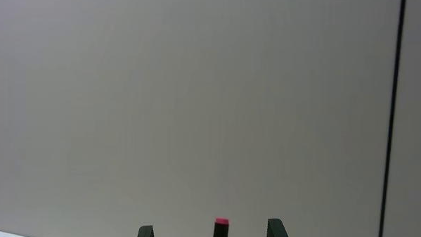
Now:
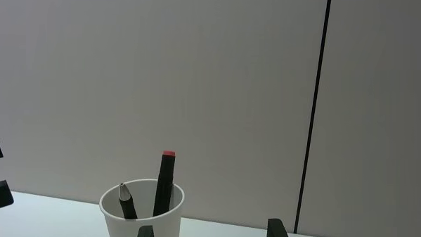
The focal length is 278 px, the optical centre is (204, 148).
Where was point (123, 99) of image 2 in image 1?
[170, 155]
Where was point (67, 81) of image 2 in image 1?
[115, 138]
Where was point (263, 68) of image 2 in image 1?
[322, 120]
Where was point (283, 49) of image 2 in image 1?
[346, 99]
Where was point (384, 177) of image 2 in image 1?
out of view
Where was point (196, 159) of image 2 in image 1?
[249, 219]
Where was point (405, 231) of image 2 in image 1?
out of view
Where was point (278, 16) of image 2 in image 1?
[338, 64]
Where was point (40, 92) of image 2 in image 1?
[91, 150]
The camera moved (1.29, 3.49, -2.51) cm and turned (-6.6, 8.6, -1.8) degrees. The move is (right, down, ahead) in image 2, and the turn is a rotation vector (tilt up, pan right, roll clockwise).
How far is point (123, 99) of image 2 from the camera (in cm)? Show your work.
Same point in image 1: (170, 155)
Lens distortion: small
Corrected for the turn = (170, 155) rotated by (6.6, -8.6, 1.8) degrees = (127, 121)
Shift in y = 121 - 99 = 22 px
Pixels from centre = 121 - 148 = -27 px
Depth = (focal length × move down - pixels from centre × move ahead) / shift = (278 × 3.49 - (-27) × (-2.51)) / 22 = (970.22 - 67.77) / 22 = 902.45 / 22 = 41.0 cm
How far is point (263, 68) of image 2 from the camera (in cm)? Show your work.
Same point in image 1: (322, 120)
Lens distortion: small
Corrected for the turn = (322, 120) rotated by (6.6, -8.6, 1.8) degrees = (278, 92)
Shift in y = 92 - 68 = 24 px
Pixels from centre = 92 - 148 = -56 px
Depth = (focal length × move down - pixels from centre × move ahead) / shift = (278 × 3.49 - (-56) × (-2.51)) / 24 = (970.22 - 140.56) / 24 = 829.66 / 24 = 34.6 cm
